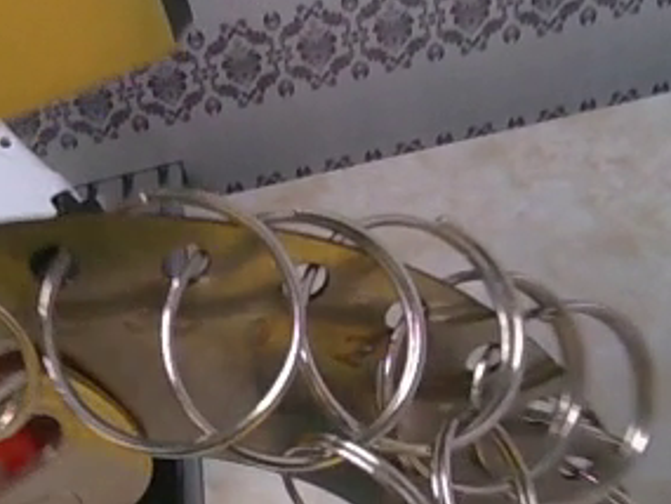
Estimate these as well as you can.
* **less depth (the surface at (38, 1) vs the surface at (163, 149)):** The surface at (38, 1)
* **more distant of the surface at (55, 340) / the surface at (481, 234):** The surface at (481, 234)
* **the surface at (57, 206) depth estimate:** 15.9 in
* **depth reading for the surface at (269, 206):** 26.9 in
